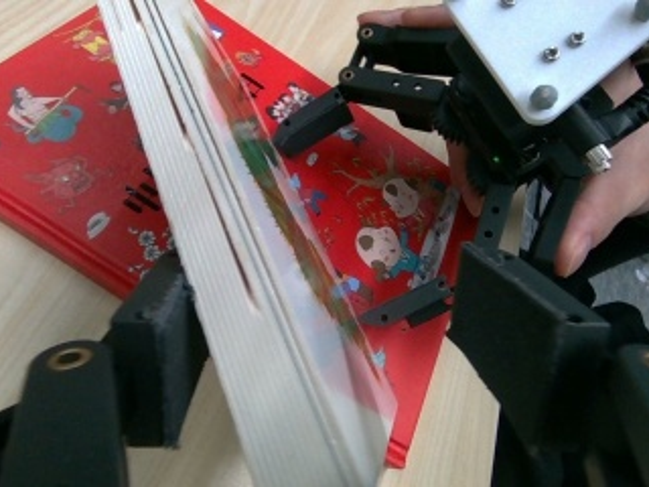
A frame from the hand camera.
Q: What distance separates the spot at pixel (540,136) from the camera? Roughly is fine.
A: 17 cm
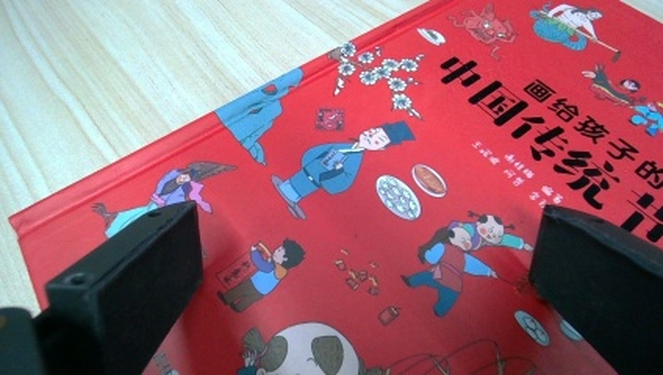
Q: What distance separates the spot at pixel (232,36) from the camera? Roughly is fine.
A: 16 cm
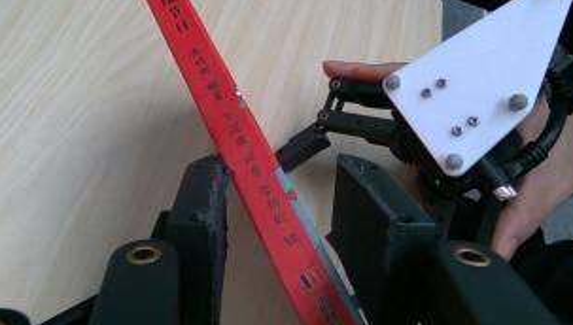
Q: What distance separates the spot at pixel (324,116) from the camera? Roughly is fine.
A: 27 cm
